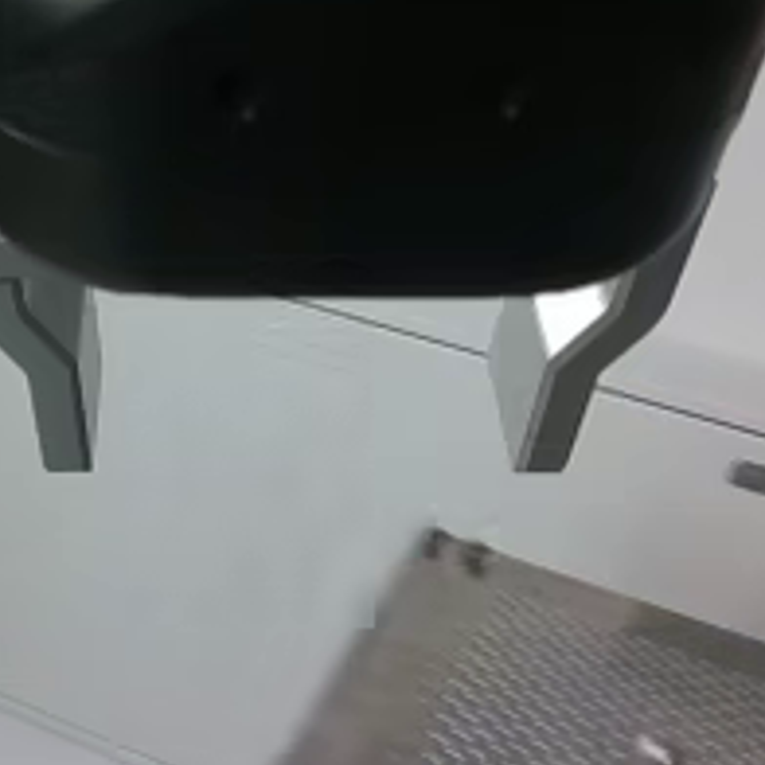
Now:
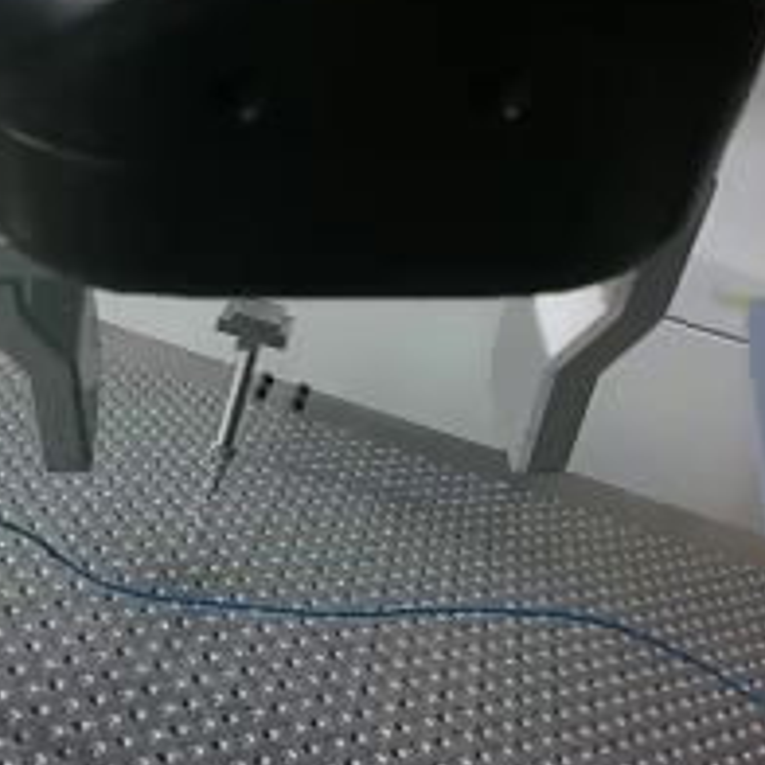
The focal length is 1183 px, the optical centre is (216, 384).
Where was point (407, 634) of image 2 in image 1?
out of view
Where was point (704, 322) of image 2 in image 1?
out of view
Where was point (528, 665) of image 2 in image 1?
out of view
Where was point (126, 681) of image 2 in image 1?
out of view
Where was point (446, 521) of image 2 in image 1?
out of view
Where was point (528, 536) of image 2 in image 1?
out of view
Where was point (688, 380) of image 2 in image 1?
out of view
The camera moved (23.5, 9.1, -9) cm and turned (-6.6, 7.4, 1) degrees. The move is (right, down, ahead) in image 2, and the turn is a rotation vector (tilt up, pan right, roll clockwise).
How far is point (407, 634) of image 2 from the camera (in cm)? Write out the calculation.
Same point in image 1: out of view, so can't triangulate
Estimated depth ≈ 65.6 cm
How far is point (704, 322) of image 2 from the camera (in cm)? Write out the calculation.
Same point in image 1: out of view, so can't triangulate
Estimated depth ≈ 130.4 cm
